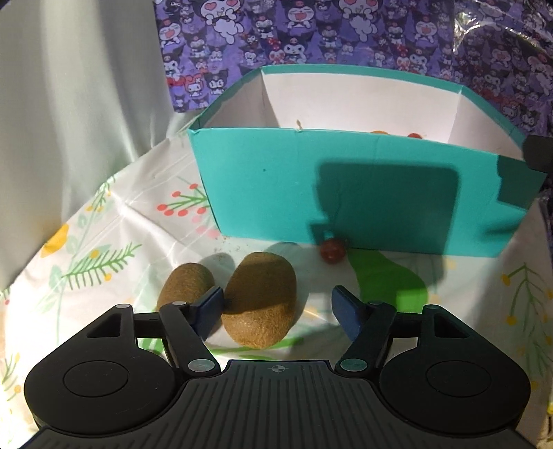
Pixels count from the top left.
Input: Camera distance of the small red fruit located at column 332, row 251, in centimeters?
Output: around 20.0cm
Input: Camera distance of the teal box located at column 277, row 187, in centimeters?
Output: around 18.3cm
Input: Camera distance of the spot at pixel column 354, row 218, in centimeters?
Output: around 19.1cm
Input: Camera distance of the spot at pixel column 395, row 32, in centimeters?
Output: around 28.8cm
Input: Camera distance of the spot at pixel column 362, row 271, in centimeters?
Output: around 20.0cm
